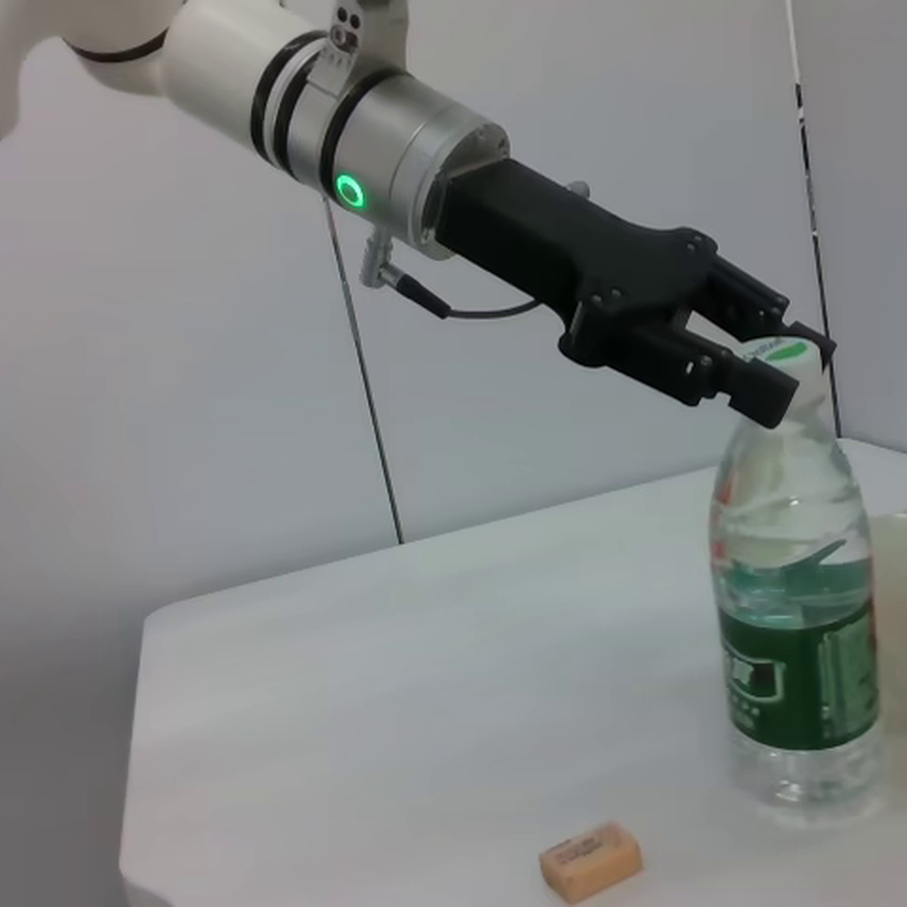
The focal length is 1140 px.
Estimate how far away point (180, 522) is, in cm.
87.2
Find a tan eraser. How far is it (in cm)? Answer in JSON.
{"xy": [601, 858], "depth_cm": 42.1}
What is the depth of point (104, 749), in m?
0.881
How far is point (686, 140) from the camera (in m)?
0.941
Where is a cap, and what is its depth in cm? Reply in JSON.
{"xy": [794, 358], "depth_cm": 39.5}
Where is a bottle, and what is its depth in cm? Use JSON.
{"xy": [790, 556], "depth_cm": 41.2}
